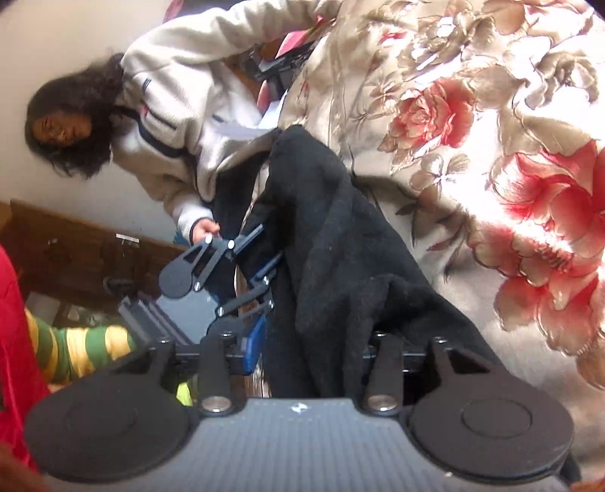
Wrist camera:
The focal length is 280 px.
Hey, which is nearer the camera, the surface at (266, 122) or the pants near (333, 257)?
pants near (333, 257)
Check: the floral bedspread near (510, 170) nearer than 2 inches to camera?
no
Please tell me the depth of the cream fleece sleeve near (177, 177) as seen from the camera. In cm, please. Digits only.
70.4
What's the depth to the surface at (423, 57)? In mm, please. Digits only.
190
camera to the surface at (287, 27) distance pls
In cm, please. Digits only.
54.7
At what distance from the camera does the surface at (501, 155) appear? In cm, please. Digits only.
12.5
